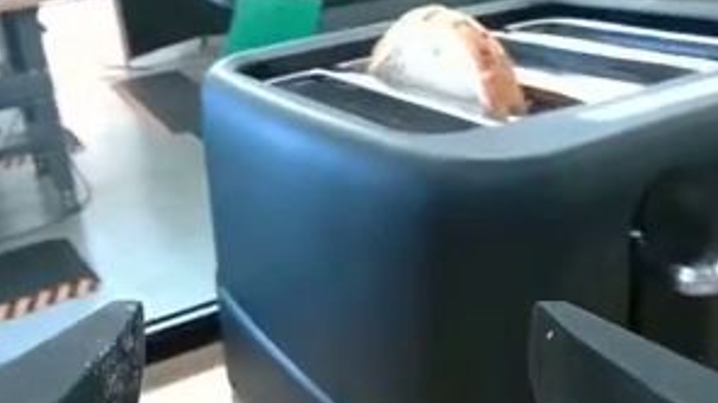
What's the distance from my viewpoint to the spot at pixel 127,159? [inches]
~143.8 inches
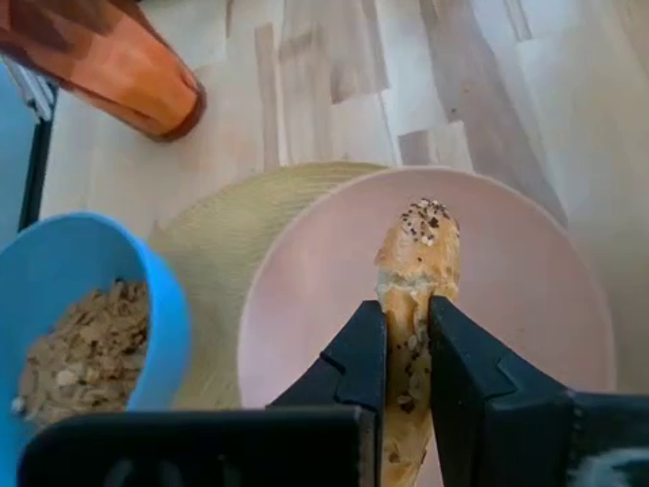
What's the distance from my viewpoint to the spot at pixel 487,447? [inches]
~2.5 inches
